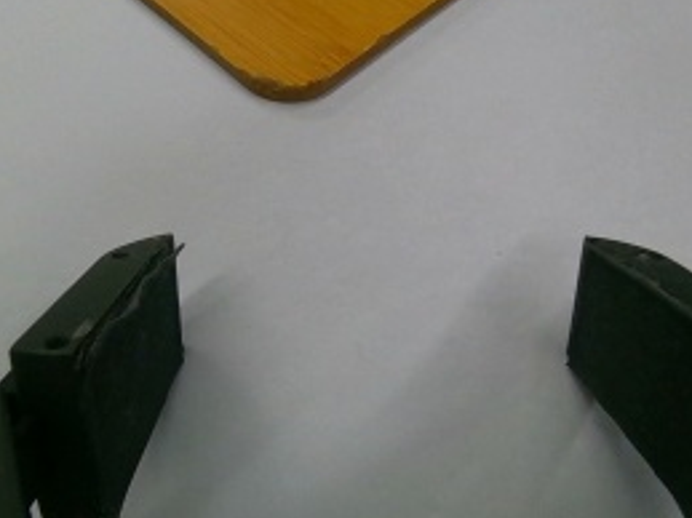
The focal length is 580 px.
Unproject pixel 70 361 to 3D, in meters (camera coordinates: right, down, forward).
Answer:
(-0.029, 0.011, 0.060)

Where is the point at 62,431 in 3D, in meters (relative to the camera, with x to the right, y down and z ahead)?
(-0.031, 0.019, 0.062)

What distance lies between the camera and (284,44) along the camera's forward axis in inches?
5.28

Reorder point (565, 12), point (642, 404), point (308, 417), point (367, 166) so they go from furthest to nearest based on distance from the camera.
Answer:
1. point (565, 12)
2. point (367, 166)
3. point (308, 417)
4. point (642, 404)

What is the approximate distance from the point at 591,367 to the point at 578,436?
0.01 metres

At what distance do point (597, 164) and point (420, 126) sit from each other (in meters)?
0.04

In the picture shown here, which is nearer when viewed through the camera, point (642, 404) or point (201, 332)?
point (642, 404)

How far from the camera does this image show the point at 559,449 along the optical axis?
97 mm

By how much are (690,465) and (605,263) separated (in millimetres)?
27

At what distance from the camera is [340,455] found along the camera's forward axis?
0.10 meters

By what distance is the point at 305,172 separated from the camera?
122 millimetres

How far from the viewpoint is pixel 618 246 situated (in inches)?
3.36

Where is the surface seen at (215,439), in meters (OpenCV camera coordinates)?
(-0.022, 0.030, 0.096)

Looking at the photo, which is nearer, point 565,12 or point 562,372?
point 562,372

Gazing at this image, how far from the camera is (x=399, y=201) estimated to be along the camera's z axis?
11.9 cm

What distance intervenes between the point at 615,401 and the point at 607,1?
0.372 feet

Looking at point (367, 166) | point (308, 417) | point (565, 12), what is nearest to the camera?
point (308, 417)

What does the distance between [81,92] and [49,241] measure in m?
0.04

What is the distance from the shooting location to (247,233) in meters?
0.11

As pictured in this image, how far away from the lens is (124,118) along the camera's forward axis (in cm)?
12.7

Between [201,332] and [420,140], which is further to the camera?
[420,140]

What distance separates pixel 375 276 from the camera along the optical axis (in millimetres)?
111
